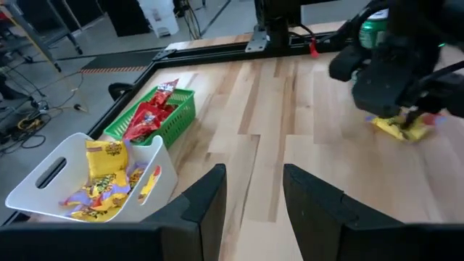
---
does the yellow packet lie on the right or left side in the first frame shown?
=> left
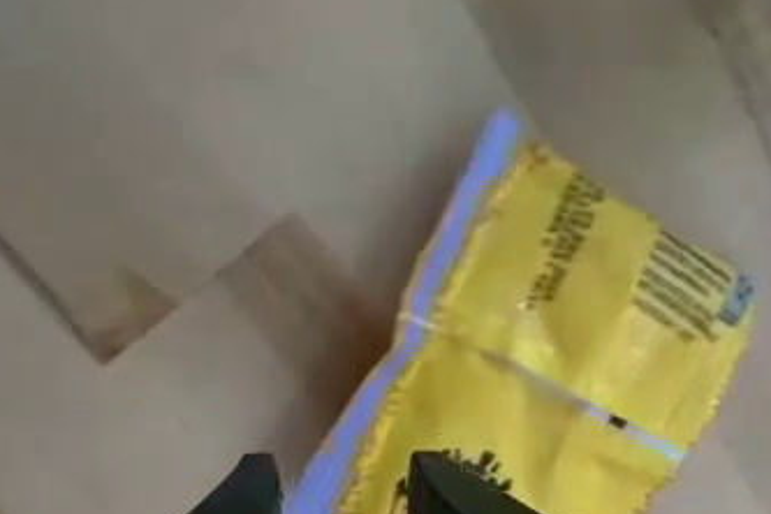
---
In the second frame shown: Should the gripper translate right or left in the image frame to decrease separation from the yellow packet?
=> right
